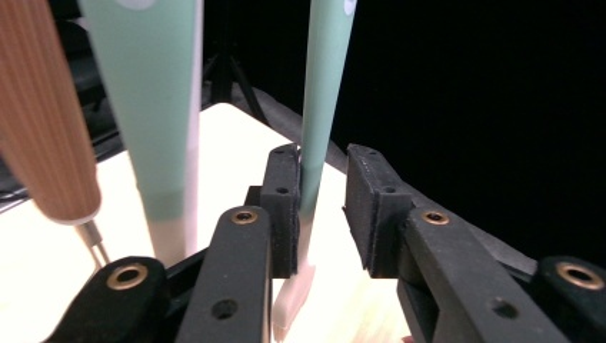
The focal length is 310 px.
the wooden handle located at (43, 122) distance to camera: 7.6cm
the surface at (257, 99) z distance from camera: 169.9cm
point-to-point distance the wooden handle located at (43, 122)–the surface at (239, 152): 49.4cm
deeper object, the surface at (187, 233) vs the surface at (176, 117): The surface at (187, 233)
